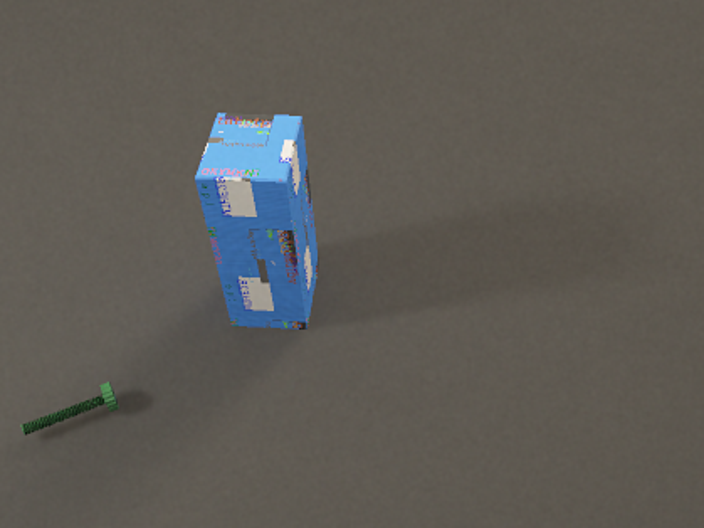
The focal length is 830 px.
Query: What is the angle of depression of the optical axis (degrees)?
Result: 47°
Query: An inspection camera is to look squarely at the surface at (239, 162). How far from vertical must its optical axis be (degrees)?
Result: 0°
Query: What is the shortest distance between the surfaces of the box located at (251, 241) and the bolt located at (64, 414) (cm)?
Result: 5.8 cm
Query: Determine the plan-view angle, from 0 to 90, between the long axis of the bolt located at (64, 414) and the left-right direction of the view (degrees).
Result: 24°
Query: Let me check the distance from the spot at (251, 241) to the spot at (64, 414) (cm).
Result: 10.5 cm
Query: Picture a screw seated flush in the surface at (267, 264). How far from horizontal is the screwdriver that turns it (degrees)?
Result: 0°
